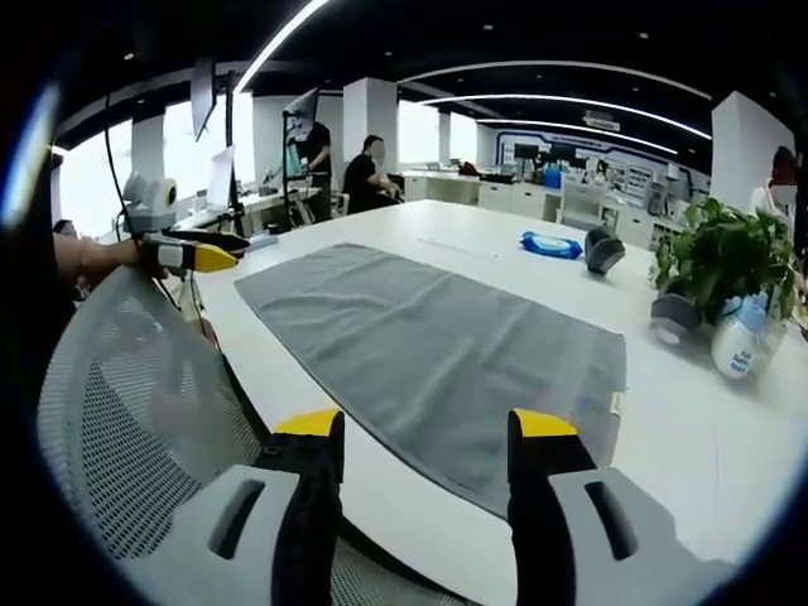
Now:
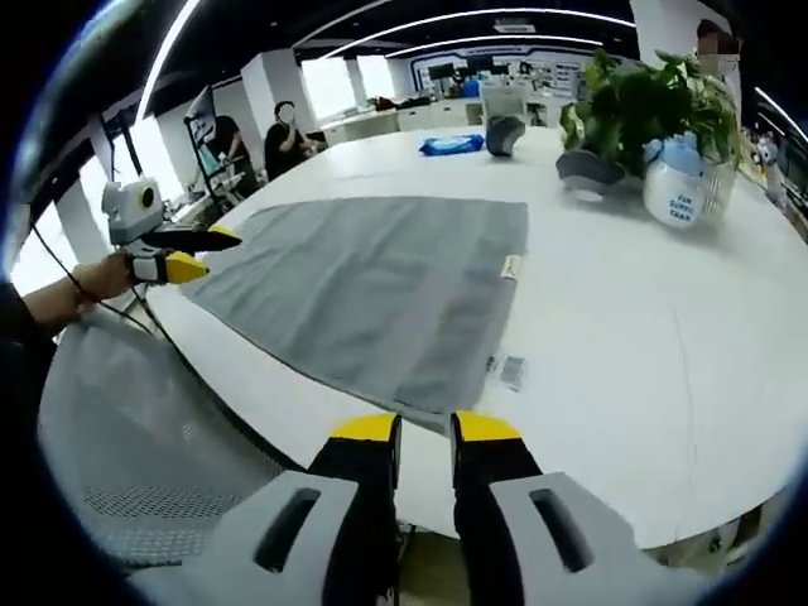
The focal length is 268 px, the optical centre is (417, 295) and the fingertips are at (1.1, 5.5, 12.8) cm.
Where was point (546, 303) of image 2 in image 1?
[638, 442]
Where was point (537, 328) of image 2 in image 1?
[631, 464]
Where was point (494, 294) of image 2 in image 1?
[603, 428]
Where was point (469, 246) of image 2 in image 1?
[581, 372]
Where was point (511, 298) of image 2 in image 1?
[616, 435]
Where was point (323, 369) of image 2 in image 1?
[444, 471]
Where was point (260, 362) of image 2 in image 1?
[362, 441]
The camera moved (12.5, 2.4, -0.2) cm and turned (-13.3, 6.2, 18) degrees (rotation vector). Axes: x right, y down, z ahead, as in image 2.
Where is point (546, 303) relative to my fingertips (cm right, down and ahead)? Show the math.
In image 1: (638, 442)
Lens distortion: too large to triangulate
Depth: about 23.0 cm
Right of the camera: about 12.0 cm
Down from the camera: about 0.8 cm
From the fingertips = (right, down, depth) - fingertips = (12.0, 0.8, 23.0) - (1.1, 5.5, 12.8) = (10.9, -4.7, 10.2) cm
Between the fingers? no
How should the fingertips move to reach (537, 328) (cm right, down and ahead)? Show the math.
In image 1: (631, 464)
Lens distortion: too large to triangulate
Depth: about 21.3 cm
Right of the camera: about 10.2 cm
Down from the camera: about 2.9 cm
From the fingertips = (right, down, depth) - fingertips = (10.2, 2.9, 21.3) - (1.1, 5.5, 12.8) = (9.1, -2.6, 8.5) cm
Between the fingers? no
